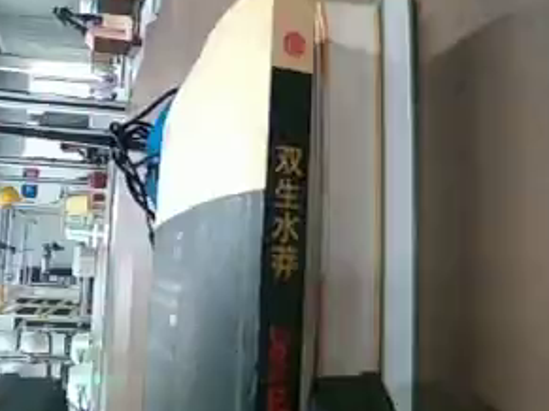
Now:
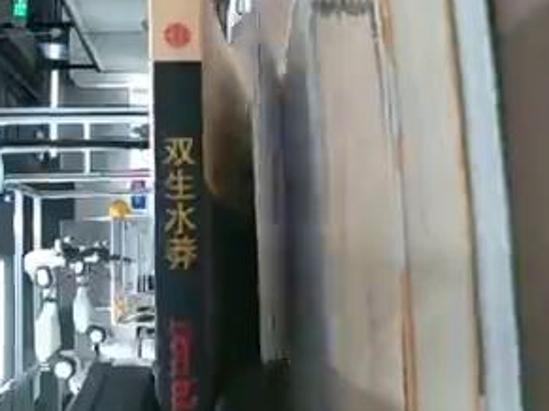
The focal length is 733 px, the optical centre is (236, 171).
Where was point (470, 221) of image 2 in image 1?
[382, 234]
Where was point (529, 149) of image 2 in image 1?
[438, 175]
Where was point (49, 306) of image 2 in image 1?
out of view
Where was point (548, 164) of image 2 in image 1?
[454, 190]
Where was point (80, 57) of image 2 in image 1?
out of view
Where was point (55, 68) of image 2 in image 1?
out of view
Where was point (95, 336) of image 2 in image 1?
out of view
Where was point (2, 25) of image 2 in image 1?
out of view
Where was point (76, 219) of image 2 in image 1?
out of view
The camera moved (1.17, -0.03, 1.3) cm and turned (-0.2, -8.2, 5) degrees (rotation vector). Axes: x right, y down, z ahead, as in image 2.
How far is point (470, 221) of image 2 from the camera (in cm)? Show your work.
Match in image 1: (382, 234)
Lens distortion: small
Corrected for the turn = (382, 234) rotated by (0.2, 8.2, -5) degrees = (500, 216)
Parallax in x = 500 − 470 = 30 px
Pixels from centre = 500 − 236 = 264 px
Depth = (focal length × move right − pixels from centre × move ahead) ÷ parallax = (733 × 1.17 − 264 × 1.3) ÷ 30 = (857.61 − 343.2) ÷ 30 = 514.41 ÷ 30 = 17.1 cm
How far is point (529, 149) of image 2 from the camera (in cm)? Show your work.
Match in image 1: (438, 175)
Lens distortion: small
Corrected for the turn = (438, 175) rotated by (0.2, 8.2, -5) degrees = (556, 149)
Parallax in x = 556 − 529 = 27 px
Pixels from centre = 556 − 236 = 320 px
Depth = (focal length × move right − pixels from centre × move ahead) ÷ parallax = (733 × 1.17 − 320 × 1.3) ÷ 27 = (857.61 − 416) ÷ 27 = 441.61 ÷ 27 = 16.4 cm
